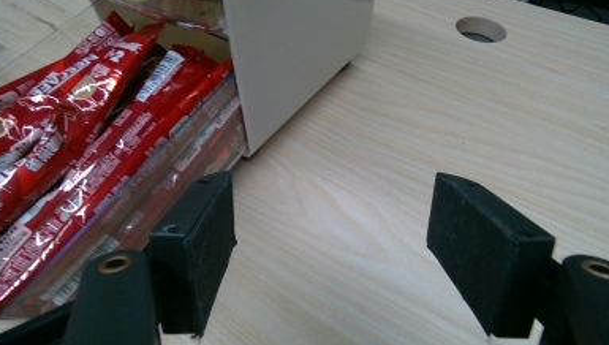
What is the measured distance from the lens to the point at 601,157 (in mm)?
249

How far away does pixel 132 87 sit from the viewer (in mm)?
181

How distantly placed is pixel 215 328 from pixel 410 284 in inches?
4.22

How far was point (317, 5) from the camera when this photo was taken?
201mm

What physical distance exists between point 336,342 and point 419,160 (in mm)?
136

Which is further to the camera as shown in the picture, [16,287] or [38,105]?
[38,105]

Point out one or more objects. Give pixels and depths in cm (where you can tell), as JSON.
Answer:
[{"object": "white box", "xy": [296, 51], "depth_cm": 20.7}, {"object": "sachets", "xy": [65, 155], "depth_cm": 15.6}, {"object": "clear drawer wall", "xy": [160, 193]}]

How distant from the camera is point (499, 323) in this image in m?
0.07

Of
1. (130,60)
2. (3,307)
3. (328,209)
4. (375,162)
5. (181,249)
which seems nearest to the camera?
(181,249)

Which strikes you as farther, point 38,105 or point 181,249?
point 38,105

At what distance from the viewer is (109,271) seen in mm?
63

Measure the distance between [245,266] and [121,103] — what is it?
11.2 centimetres

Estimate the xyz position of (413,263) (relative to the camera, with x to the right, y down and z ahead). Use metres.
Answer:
(0.063, 0.052, 0.199)

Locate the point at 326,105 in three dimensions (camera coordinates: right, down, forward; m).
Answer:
(0.018, -0.055, 0.279)

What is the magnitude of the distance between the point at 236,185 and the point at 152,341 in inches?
7.23

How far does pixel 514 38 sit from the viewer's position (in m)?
0.34

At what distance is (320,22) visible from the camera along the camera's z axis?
0.21m

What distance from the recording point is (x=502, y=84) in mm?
298
